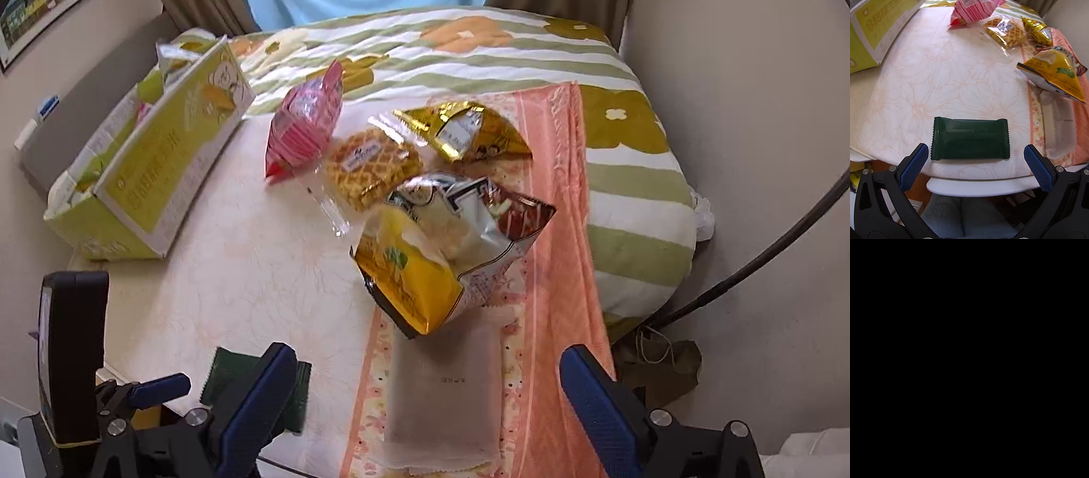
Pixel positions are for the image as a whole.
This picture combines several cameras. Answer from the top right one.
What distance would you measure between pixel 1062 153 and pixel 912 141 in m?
0.22

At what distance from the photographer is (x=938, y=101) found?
0.15 m

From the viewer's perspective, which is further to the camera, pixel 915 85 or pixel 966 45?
pixel 966 45

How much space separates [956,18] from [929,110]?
0.19 m

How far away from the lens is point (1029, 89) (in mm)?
168

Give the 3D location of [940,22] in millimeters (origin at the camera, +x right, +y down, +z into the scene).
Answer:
(-73, -224, 186)

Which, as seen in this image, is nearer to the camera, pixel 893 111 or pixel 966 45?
pixel 893 111

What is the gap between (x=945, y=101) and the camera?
0.15m

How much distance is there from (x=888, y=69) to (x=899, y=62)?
0.02 meters

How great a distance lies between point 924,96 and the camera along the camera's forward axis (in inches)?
5.90

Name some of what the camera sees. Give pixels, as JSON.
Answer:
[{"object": "green packet", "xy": [970, 139]}]

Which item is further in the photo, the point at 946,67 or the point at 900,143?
the point at 946,67

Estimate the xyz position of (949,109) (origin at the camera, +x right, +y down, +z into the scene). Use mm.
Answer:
(-27, -14, 150)

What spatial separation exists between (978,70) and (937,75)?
65mm

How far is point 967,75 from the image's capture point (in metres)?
0.16

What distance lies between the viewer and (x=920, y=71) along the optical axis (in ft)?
0.51

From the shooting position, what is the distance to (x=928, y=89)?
0.15 meters

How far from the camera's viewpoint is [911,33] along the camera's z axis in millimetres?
170
